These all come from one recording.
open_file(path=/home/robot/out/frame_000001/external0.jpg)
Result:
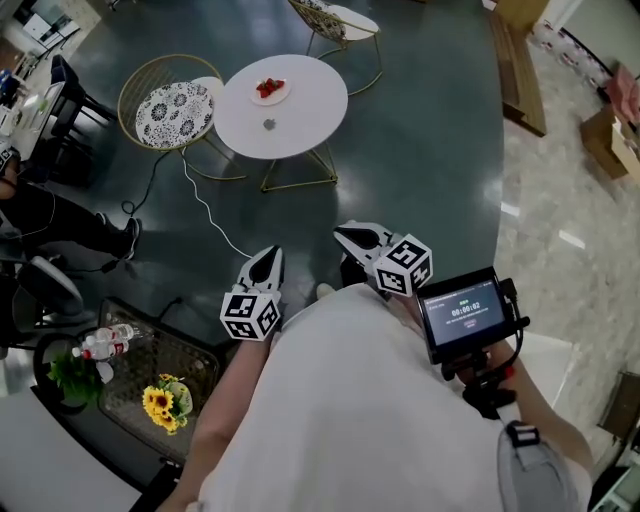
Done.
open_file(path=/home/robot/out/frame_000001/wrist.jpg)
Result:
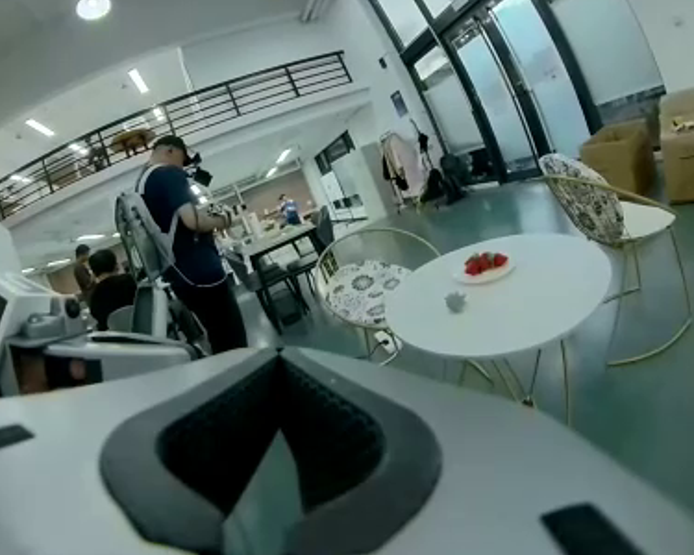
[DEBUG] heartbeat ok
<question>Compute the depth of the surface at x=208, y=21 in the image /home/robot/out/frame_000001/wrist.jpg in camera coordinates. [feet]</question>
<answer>10.3</answer>
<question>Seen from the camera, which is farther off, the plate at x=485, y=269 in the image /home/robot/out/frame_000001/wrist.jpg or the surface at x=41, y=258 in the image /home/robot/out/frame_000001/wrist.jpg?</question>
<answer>surface at x=41, y=258 in the image /home/robot/out/frame_000001/wrist.jpg</answer>
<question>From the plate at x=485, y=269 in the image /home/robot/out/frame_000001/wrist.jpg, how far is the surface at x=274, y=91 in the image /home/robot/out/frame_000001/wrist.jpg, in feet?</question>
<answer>16.5</answer>
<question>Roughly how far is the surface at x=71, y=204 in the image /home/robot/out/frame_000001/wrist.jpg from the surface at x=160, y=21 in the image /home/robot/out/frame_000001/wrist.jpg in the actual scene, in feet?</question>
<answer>11.6</answer>
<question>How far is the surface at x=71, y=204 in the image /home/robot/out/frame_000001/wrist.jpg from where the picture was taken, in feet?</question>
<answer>10.4</answer>
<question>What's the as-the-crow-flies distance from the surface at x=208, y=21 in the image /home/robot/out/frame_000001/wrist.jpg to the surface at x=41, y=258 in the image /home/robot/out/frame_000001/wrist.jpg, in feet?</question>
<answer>17.6</answer>
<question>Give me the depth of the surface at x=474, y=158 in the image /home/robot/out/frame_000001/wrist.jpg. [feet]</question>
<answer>13.3</answer>
